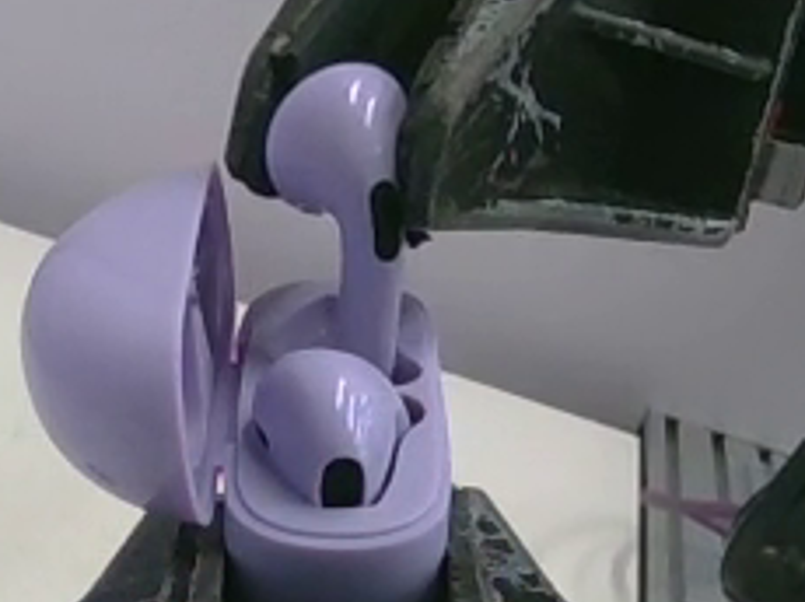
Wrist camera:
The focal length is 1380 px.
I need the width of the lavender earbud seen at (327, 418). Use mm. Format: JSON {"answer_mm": 13}
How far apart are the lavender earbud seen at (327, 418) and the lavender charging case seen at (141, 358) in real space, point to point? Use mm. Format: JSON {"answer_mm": 17}
